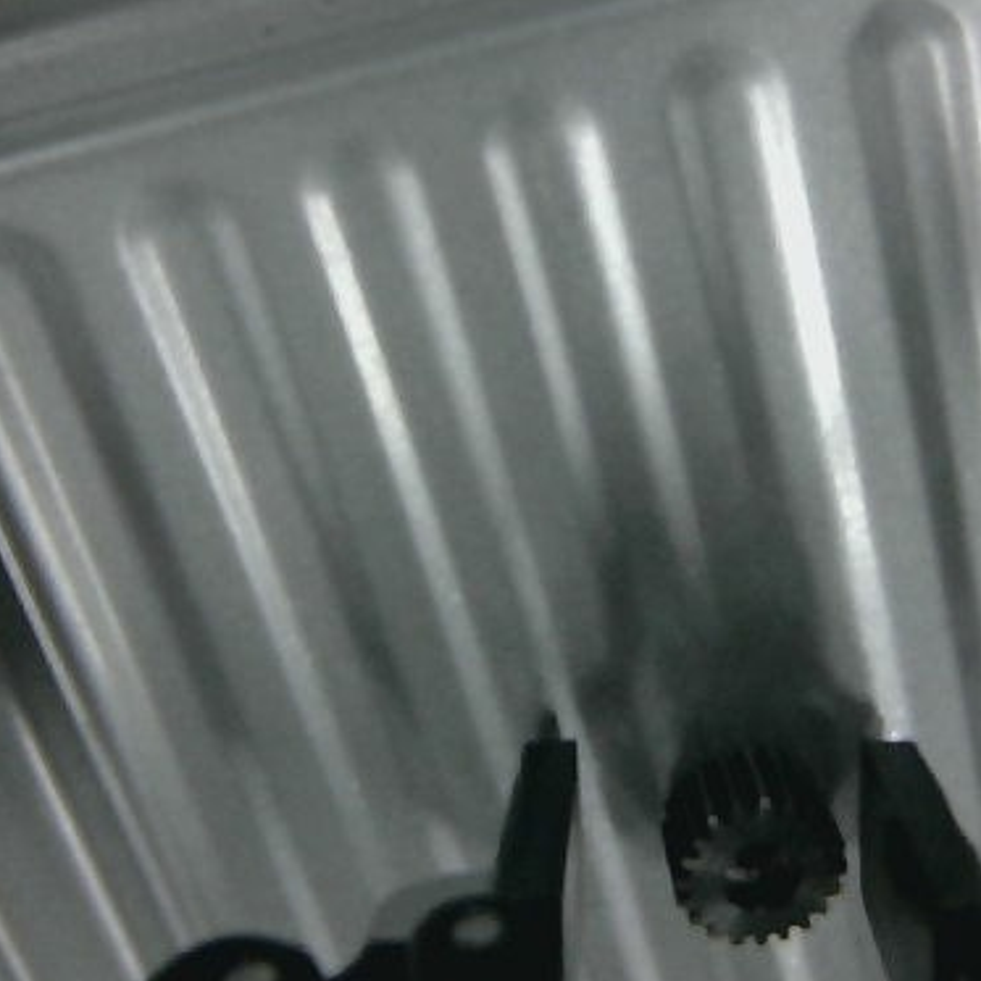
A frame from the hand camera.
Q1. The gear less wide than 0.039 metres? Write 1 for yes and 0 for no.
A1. 1

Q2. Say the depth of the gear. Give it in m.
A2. Its depth is about 0.147 metres.

